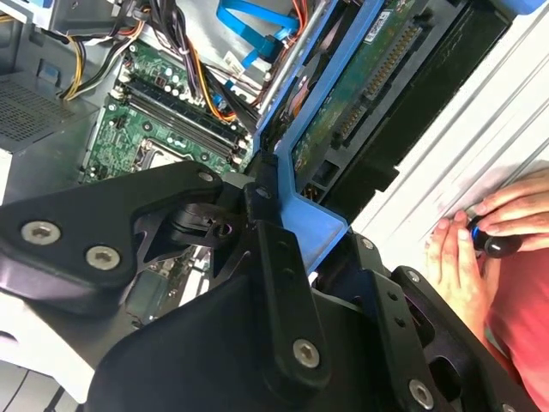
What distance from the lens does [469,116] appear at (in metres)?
0.404

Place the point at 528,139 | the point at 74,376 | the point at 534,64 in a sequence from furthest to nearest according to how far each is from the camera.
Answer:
the point at 528,139, the point at 534,64, the point at 74,376

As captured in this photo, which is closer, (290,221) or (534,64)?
(290,221)

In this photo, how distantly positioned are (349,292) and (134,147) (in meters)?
0.374

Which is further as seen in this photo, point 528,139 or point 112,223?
point 528,139

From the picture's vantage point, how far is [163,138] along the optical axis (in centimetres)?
40.8

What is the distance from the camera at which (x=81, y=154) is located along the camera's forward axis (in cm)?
41.9

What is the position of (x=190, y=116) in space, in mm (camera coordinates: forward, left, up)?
(388, 95, 100)

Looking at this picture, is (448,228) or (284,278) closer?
(284,278)

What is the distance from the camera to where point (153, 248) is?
0.102m

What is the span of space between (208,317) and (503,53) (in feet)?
1.458

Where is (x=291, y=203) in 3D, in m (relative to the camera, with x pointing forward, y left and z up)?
(0.120, -0.006, 0.000)

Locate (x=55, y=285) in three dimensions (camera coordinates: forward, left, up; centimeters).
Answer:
(6.2, 4.0, -1.5)

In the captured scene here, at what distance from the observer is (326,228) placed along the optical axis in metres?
0.125

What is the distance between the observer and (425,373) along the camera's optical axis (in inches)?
2.97

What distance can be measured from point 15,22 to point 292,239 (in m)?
0.424

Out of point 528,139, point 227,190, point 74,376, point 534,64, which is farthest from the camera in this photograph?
point 528,139

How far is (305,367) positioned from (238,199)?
0.067 m

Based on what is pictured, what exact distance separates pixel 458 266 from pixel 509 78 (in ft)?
0.773

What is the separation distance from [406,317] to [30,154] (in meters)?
0.333

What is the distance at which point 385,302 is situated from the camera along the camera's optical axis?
0.302 ft

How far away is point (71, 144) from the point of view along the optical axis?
0.376 m

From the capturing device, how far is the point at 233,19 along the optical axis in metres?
0.227
